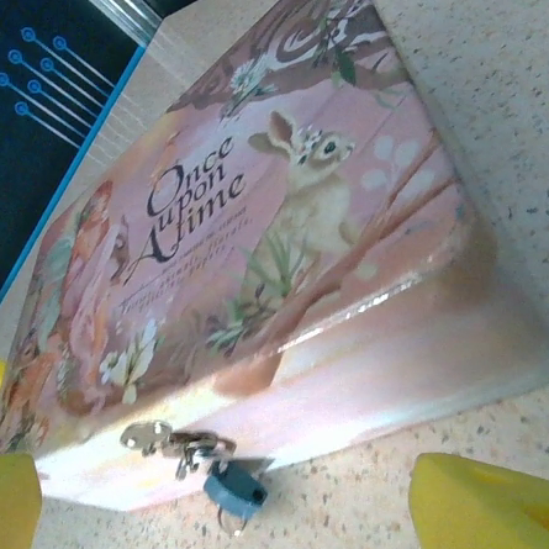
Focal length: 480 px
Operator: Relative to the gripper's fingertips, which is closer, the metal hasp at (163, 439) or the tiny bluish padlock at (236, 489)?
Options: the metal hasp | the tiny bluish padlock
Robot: the metal hasp
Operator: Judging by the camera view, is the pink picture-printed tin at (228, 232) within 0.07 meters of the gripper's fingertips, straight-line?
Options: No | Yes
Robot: No
